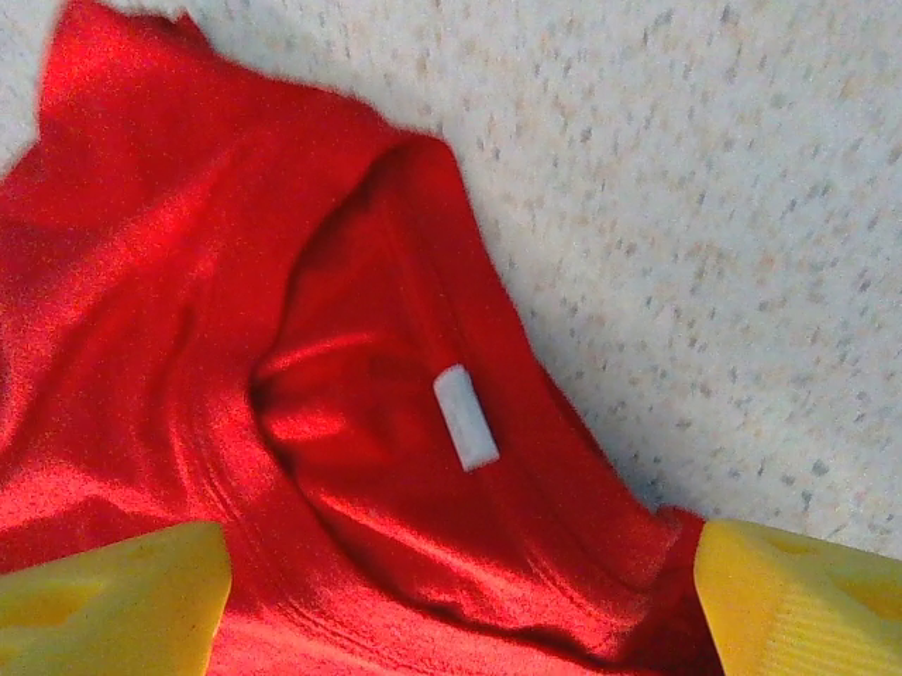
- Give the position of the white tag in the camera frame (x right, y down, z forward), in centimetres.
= (0.3, 2.1, 15.1)
